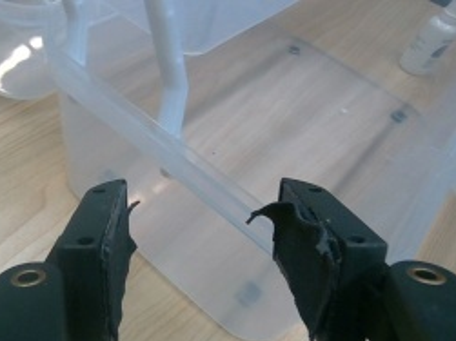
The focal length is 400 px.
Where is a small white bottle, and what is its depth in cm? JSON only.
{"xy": [442, 28], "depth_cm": 37.9}
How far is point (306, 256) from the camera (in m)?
0.092
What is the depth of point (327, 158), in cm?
31.7
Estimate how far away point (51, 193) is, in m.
0.254
